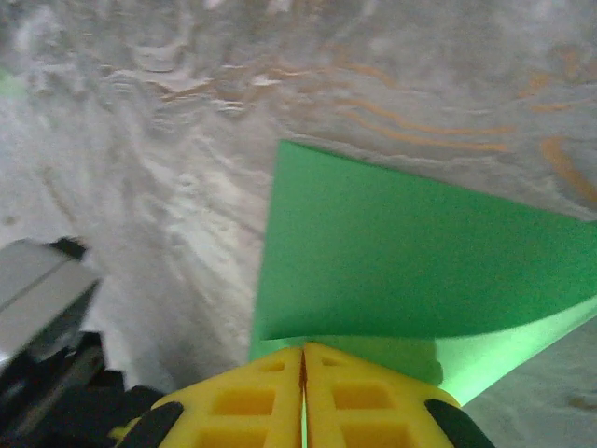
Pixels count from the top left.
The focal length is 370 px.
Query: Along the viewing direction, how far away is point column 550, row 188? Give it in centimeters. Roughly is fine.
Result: 7 cm
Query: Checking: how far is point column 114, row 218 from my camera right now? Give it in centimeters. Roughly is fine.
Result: 19 cm
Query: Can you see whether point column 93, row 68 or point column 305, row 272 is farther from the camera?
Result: Point column 93, row 68
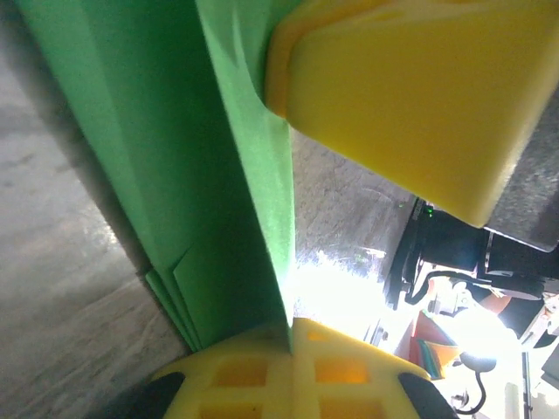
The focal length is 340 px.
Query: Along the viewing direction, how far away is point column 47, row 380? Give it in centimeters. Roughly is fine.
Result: 5 cm
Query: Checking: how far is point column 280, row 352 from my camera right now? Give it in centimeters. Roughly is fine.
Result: 7 cm
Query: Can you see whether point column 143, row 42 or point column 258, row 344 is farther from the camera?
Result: Point column 258, row 344
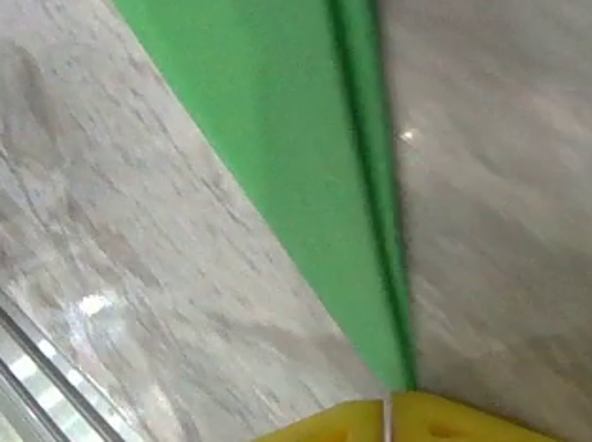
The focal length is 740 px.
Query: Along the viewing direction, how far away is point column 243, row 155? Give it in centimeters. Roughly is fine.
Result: 10 cm
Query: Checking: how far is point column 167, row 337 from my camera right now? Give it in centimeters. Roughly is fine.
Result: 15 cm
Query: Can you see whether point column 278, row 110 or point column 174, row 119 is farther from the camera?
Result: Point column 174, row 119
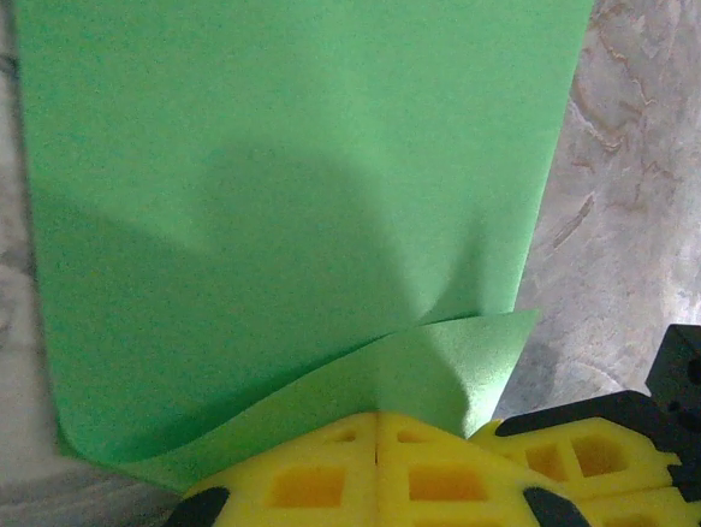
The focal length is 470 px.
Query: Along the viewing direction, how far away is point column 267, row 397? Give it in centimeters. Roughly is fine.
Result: 7 cm
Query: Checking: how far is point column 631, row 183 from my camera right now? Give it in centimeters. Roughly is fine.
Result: 16 cm
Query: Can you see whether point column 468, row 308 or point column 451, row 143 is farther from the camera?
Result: Point column 468, row 308
